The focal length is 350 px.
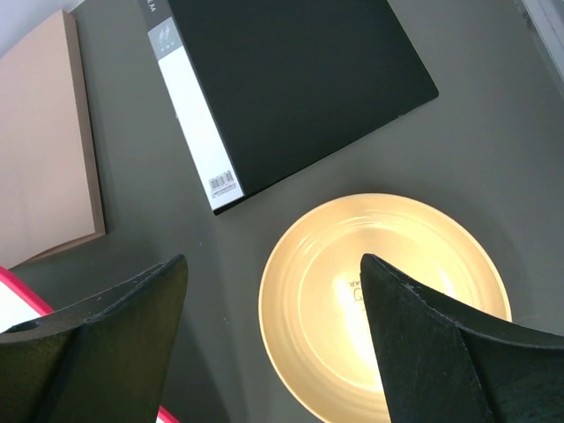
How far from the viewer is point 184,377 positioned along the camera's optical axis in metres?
0.374

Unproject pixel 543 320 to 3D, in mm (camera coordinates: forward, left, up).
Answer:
(258, -198, -80)

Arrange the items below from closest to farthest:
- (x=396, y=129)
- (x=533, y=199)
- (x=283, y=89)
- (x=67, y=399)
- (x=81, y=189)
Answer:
(x=67, y=399) → (x=533, y=199) → (x=396, y=129) → (x=283, y=89) → (x=81, y=189)

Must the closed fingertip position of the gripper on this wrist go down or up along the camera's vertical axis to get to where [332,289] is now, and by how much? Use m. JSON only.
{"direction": "down", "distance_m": 0.047}

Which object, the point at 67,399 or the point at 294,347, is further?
the point at 294,347

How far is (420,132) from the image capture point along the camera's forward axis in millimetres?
298

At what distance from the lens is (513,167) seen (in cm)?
27.1

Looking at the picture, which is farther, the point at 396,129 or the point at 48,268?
the point at 48,268

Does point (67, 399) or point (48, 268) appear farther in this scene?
point (48, 268)

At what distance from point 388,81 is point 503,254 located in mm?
175

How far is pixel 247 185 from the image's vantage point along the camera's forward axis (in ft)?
1.128

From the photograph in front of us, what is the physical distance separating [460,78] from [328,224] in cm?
16.6

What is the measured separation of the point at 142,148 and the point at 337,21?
259 mm

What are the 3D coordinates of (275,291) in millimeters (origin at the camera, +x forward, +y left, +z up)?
(316, 6, -70)

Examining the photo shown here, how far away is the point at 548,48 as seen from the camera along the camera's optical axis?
0.879ft

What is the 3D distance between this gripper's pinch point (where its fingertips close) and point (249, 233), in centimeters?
20.6

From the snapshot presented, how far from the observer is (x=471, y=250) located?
255mm

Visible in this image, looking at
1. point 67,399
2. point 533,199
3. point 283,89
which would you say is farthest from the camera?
point 283,89

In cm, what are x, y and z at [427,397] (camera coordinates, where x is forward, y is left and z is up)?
(8.3, -3.5, -4.5)

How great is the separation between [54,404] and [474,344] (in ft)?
0.259

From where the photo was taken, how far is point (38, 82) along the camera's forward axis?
465 millimetres

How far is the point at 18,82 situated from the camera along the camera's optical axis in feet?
1.588

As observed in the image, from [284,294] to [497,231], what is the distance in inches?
7.31

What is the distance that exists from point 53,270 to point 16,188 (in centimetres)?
13.4

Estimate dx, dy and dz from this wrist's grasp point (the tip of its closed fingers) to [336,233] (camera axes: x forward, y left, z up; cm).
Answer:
(15.5, -5.1, 0.4)

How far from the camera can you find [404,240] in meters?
0.288

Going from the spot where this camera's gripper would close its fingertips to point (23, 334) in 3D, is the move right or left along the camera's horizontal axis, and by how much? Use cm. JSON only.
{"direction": "left", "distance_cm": 4.6}
